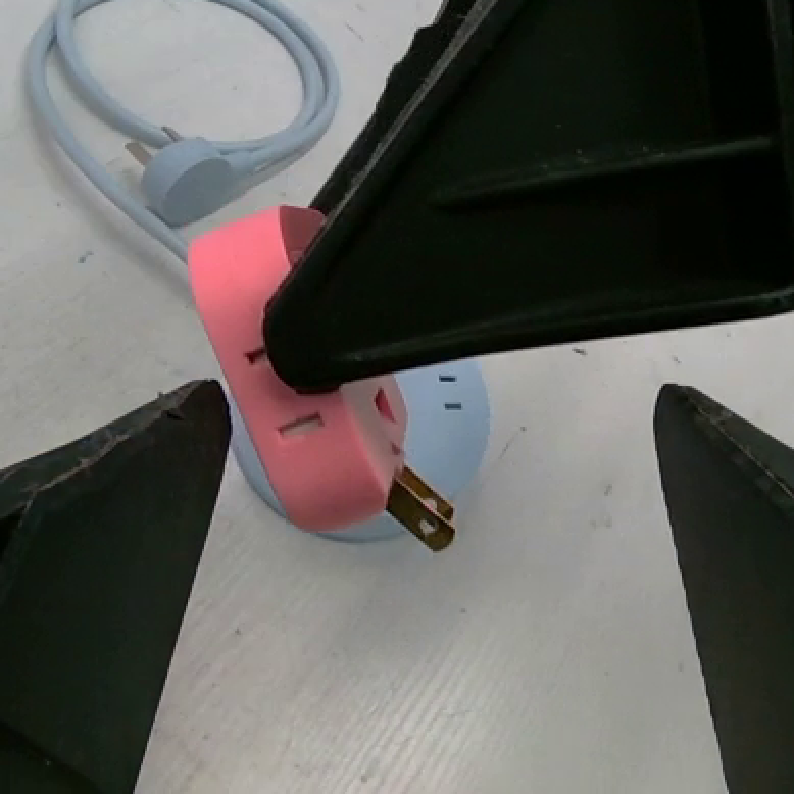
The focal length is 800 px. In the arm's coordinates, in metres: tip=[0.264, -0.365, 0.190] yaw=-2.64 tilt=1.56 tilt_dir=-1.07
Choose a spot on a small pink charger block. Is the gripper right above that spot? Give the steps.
Small pink charger block: at (329, 448)
Going straight down, the gripper lands at: (437, 401)
Error right in the image ≈ -0.021 m
Error up in the image ≈ -0.018 m
Image right, in the arm's axes = (cos(yaw), sin(yaw)) = (cos(-2.64), sin(-2.64)) = (-0.877, -0.481)
Image up, in the arm's axes = (-sin(yaw), cos(yaw)) = (0.481, -0.877)
Move = error right × image right + error up × image up = -0.021 × (-0.877, -0.481) + (-0.018) × (0.481, -0.877) = (0.010, 0.026) m
Goal = tip + move = (0.264, -0.365) + (0.010, 0.026) = (0.274, -0.339) m
Length of the move = √(0.010² + 0.026²) = 0.028 m
Lined up (within 0.02 m)? 0.028 ≥ 0.02, so no
